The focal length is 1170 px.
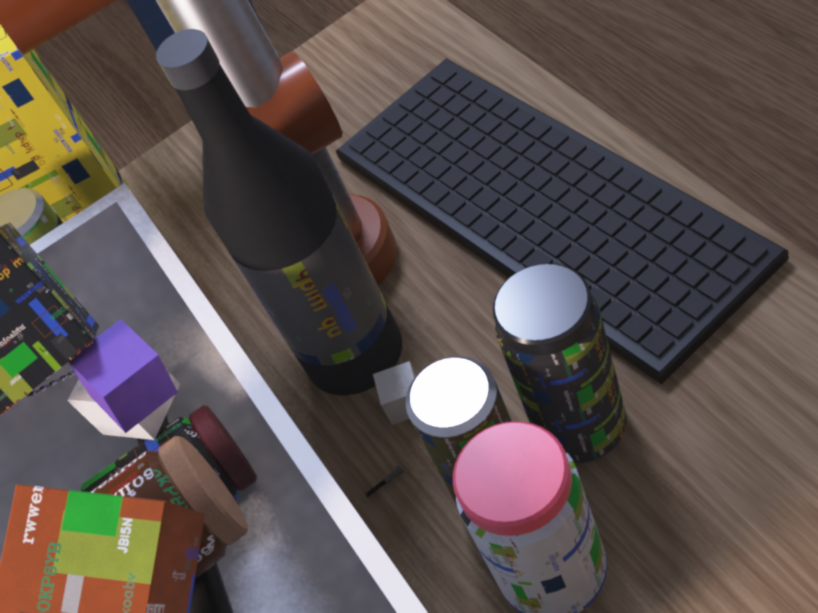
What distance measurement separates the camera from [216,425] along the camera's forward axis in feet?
2.540

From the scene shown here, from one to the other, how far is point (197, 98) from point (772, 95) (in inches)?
63.55

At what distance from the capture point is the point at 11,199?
866 mm

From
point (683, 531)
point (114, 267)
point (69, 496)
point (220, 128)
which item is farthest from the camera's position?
point (114, 267)

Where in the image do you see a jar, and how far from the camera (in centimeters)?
(561, 358), 66.2 centimeters

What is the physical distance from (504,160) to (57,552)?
491mm

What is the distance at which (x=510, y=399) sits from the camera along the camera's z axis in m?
0.804

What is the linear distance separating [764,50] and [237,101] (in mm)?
1668

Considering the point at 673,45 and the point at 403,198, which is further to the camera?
the point at 673,45

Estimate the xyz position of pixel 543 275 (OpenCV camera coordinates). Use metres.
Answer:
(0.078, -0.018, 0.677)

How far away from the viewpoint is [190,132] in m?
1.066

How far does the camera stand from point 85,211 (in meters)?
0.780

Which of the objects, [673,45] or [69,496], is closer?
[69,496]

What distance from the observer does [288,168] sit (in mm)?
695

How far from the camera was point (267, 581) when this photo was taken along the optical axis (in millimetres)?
770

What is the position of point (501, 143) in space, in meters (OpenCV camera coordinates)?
(0.073, -0.130, 0.929)

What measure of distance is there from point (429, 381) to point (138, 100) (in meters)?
2.031

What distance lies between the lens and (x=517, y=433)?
0.633m
